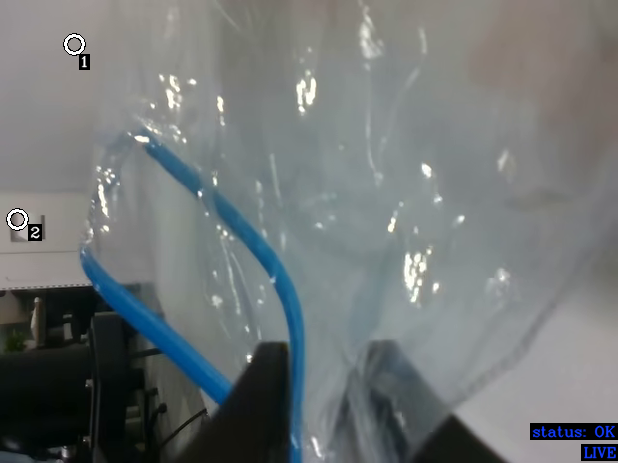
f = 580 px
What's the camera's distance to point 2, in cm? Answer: 155.3 cm.
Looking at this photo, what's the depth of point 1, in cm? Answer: 83.5 cm.
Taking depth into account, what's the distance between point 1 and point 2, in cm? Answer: 87.0 cm.
